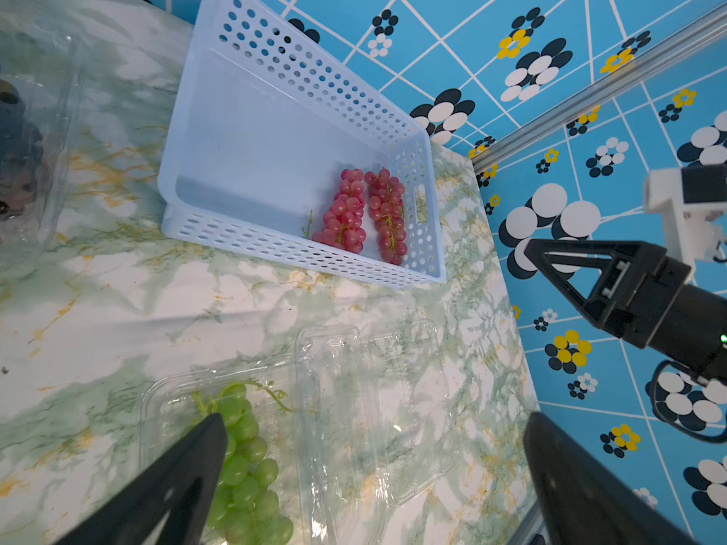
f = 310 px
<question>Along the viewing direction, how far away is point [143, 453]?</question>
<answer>24.4 centimetres.</answer>
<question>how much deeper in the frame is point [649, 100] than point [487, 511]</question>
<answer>10.1 centimetres.</answer>
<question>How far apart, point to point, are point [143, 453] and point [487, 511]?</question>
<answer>48.8 centimetres.</answer>
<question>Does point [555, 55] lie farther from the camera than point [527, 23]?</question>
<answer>Yes.</answer>
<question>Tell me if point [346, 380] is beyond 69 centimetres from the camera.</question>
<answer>No.</answer>
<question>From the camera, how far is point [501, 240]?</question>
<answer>82.1 centimetres.</answer>
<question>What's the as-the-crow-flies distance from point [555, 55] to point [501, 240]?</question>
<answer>40.7 centimetres.</answer>
